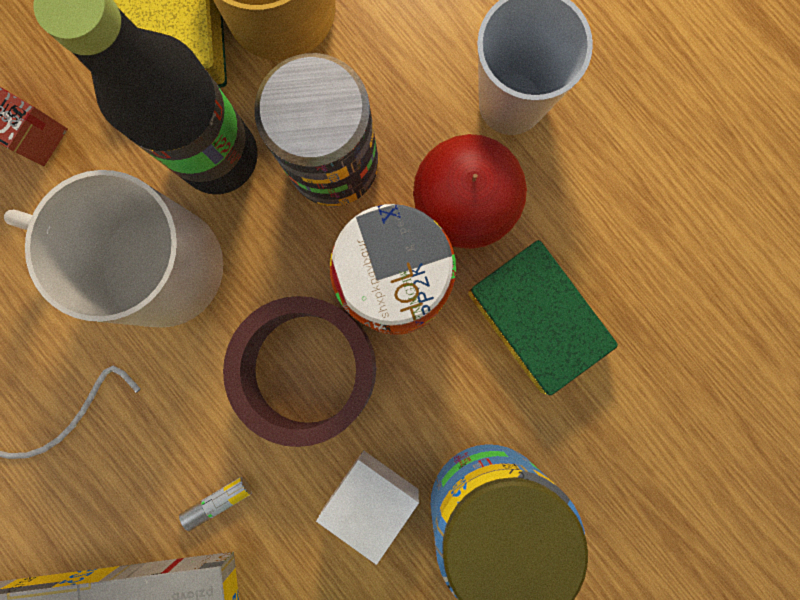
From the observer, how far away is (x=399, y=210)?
407mm

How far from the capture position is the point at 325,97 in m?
0.41

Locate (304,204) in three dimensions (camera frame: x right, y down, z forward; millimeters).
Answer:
(-70, -70, 529)

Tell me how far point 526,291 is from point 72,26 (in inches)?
12.23

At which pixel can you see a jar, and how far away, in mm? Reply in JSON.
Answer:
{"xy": [505, 529], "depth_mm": 379}

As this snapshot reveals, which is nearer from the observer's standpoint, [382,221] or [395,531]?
[382,221]

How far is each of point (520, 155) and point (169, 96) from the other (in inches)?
10.19

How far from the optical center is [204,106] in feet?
1.31

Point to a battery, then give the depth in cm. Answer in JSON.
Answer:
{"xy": [215, 504], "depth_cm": 50.0}

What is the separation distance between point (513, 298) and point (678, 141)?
17.5 cm

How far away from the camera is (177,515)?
514 millimetres

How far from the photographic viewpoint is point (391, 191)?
529mm

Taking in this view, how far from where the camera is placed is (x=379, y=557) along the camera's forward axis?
1.521ft

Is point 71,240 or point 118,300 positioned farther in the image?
point 118,300

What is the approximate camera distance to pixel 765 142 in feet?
1.73

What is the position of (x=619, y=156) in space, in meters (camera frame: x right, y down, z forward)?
(0.160, -0.105, 0.528)

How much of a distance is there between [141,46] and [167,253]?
206 millimetres

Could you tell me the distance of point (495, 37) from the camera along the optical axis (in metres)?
0.47

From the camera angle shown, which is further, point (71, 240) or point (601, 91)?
point (601, 91)
